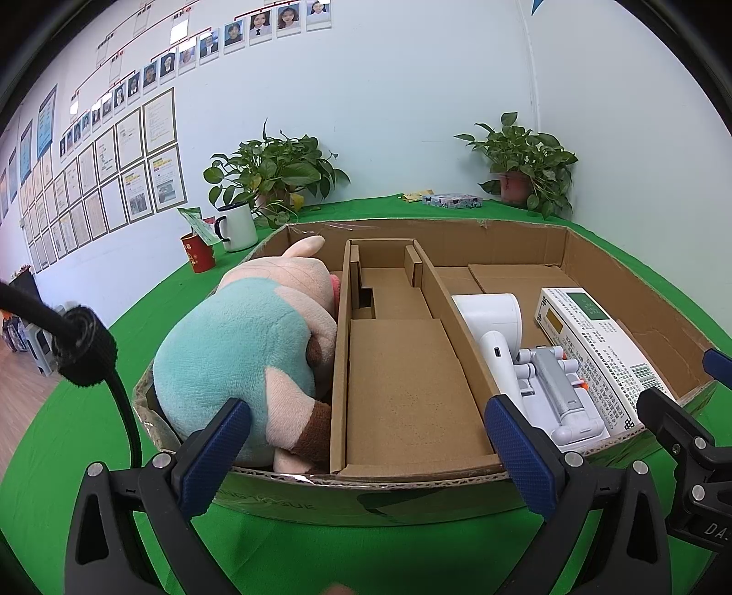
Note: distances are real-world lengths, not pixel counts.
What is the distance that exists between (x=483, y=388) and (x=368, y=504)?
0.080 m

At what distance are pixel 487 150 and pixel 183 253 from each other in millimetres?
1493

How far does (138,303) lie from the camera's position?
1.416 feet

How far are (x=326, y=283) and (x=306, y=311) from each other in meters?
0.052

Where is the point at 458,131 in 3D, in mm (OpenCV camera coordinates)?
(377, -754, 917)

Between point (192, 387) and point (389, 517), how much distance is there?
0.110m

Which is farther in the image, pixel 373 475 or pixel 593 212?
pixel 593 212

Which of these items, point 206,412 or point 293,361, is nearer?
point 206,412

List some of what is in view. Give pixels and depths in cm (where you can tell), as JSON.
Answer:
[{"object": "barcode", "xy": [647, 375]}, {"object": "red cup", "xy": [199, 252], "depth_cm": 49.5}, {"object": "white hair dryer", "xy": [492, 325], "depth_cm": 19.2}, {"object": "cardboard insert", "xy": [398, 375], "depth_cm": 15.8}, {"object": "shallow cardboard box", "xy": [458, 231], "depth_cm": 37.9}, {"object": "white mug", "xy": [238, 227], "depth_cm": 58.4}]

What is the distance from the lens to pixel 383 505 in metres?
0.097

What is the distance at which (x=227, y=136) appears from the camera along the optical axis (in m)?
0.937

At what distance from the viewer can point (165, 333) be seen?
321mm

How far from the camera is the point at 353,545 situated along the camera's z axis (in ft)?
0.381

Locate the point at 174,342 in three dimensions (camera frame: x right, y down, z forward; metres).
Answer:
(-0.094, 0.013, 0.115)

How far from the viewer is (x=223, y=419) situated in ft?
0.287

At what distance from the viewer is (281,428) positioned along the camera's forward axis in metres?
0.106

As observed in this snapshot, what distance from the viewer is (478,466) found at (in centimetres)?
8.9

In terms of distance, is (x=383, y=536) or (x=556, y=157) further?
(x=556, y=157)
